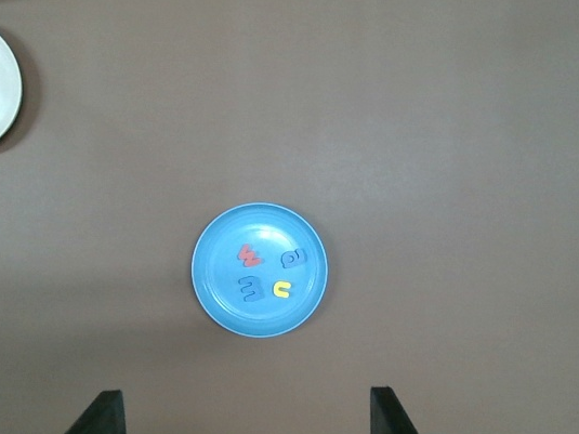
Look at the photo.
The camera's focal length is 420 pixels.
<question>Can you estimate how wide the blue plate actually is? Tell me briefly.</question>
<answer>About 197 mm, judging by the image.</answer>
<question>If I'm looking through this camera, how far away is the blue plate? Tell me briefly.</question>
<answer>Its depth is about 625 mm.</answer>
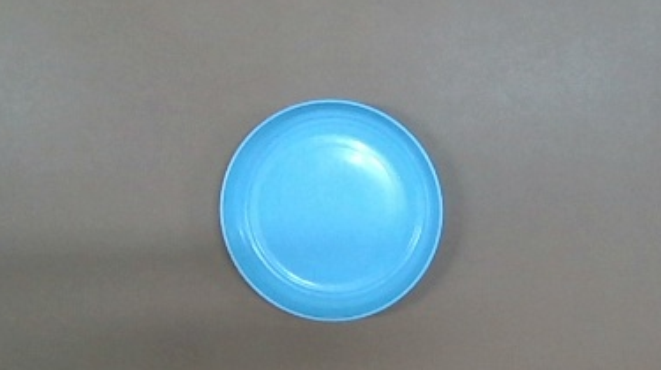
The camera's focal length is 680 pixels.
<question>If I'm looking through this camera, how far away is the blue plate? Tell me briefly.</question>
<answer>Its depth is about 620 mm.</answer>
